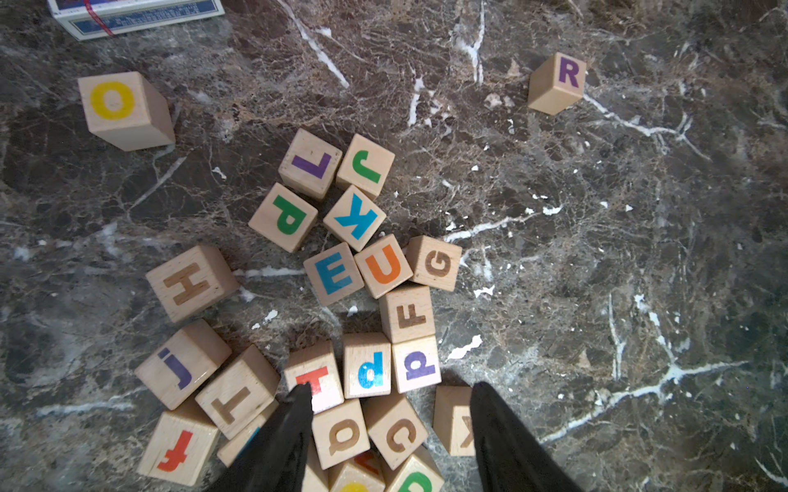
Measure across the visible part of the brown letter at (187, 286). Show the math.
Physical size ≈ 1.6 cm
Edge pixels: (179, 271), (194, 297)
Size in pixels = sqrt((194 - 179)^2 + (297 - 271)^2) = 30 px
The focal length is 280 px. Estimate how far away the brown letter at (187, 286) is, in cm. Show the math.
Depth = focal length * physical size / size in pixels = 280 * 1.6 / 30 = 14.9 cm
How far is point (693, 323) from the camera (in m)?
0.268
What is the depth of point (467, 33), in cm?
23.5
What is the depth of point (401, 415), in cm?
17.1
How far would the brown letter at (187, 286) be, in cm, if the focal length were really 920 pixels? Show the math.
Depth = focal length * physical size / size in pixels = 920 * 1.6 / 30 = 49.1 cm
